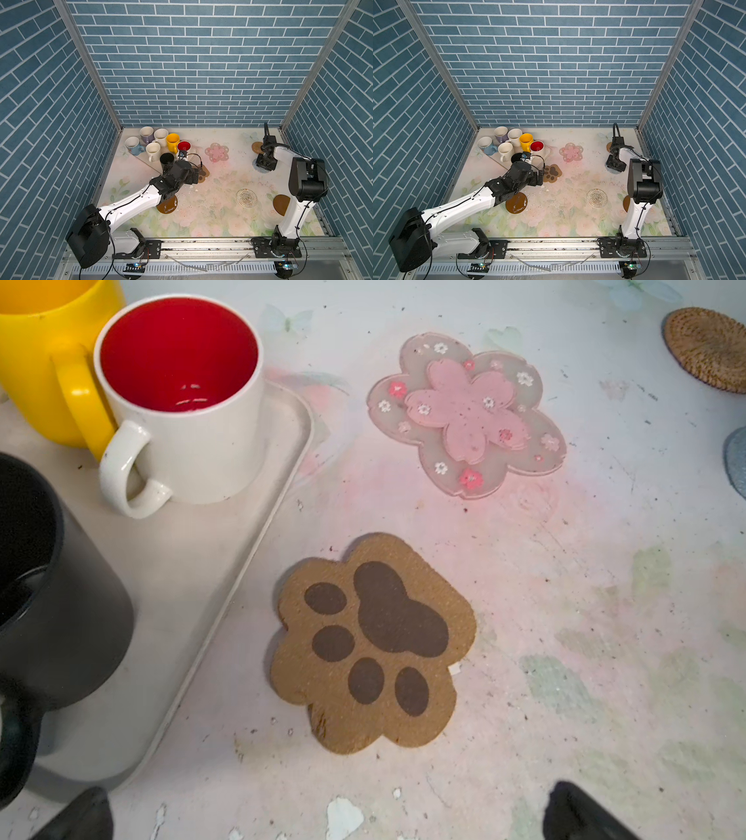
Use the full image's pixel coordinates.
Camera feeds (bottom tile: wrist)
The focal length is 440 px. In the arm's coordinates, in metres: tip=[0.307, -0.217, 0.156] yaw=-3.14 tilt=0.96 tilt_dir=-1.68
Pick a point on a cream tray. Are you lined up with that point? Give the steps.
Cream tray: pixel (189, 562)
Spot straight below the gripper: (283, 788)
Offset right in the image ≈ -0.062 m
Offset up in the image ≈ 0.112 m
Image right, in the arm's axes = (cos(yaw), sin(yaw)) = (cos(-3.14), sin(-3.14)) = (-1.000, -0.002)
Image up, in the arm's axes = (-sin(yaw), cos(yaw)) = (0.002, -1.000)
Move = offset right × image right + offset up × image up = -0.062 × (-1.000, -0.002) + 0.112 × (0.002, -1.000) = (0.062, -0.112) m
New position = tip + move = (0.307, -0.217) + (0.062, -0.112) = (0.369, -0.329) m
Length of the move = √(0.062² + (-0.112)²) = 0.128 m
Lined up (within 0.02 m)? 0.128 ≥ 0.02, so no
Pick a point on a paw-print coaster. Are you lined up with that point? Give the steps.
Paw-print coaster: pixel (370, 644)
Spot straight below the gripper: (283, 788)
Offset right in the image ≈ 0.047 m
Offset up in the image ≈ 0.069 m
Image right, in the arm's axes = (cos(yaw), sin(yaw)) = (cos(-3.14), sin(-3.14)) = (-1.000, -0.002)
Image up, in the arm's axes = (-sin(yaw), cos(yaw)) = (0.002, -1.000)
Move = offset right × image right + offset up × image up = 0.047 × (-1.000, -0.002) + 0.069 × (0.002, -1.000) = (-0.047, -0.069) m
New position = tip + move = (0.307, -0.217) + (-0.047, -0.069) = (0.260, -0.286) m
Length of the move = √((-0.047)² + (-0.069)²) = 0.083 m
Lined up (within 0.02 m)? 0.083 ≥ 0.02, so no
